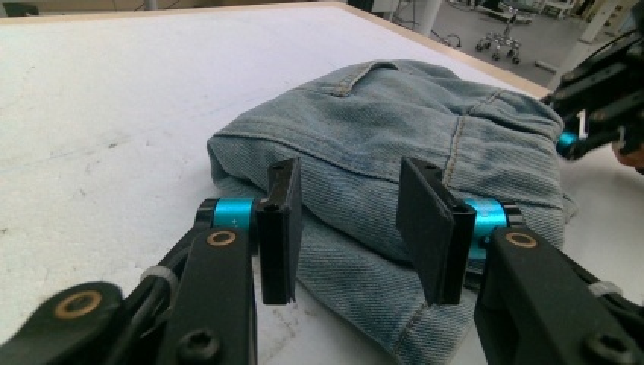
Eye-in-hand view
Question: Check whether the spot at column 444, row 26 lies at a greater depth than the spot at column 459, row 238. (Y/N)
Answer: Y

Question: Let me know the depth of the spot at column 505, row 67.
Answer: approximately 104.4 in

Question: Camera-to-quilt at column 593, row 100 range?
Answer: I don't see any quilt in this image.

Question: Using depth, how far is the spot at column 342, row 73 from the jeans at column 395, row 137?
Answer: approximately 3.2 in

